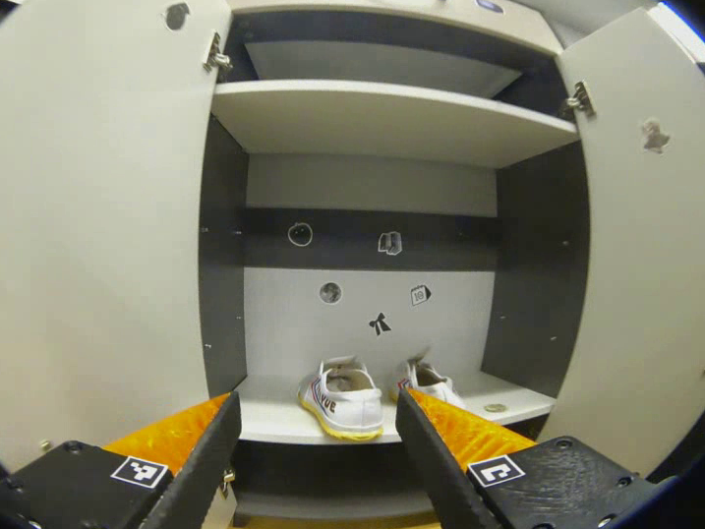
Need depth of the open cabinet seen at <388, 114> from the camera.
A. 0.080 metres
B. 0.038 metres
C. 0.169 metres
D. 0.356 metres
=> D. 0.356 metres
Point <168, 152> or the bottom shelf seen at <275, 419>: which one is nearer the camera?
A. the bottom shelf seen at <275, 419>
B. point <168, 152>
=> B. point <168, 152>
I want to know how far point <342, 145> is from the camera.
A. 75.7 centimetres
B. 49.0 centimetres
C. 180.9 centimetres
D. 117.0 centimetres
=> B. 49.0 centimetres
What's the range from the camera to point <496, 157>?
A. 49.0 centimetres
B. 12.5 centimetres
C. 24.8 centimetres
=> A. 49.0 centimetres
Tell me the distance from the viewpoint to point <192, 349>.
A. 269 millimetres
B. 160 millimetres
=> A. 269 millimetres
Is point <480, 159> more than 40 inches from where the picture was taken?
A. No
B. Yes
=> A. No
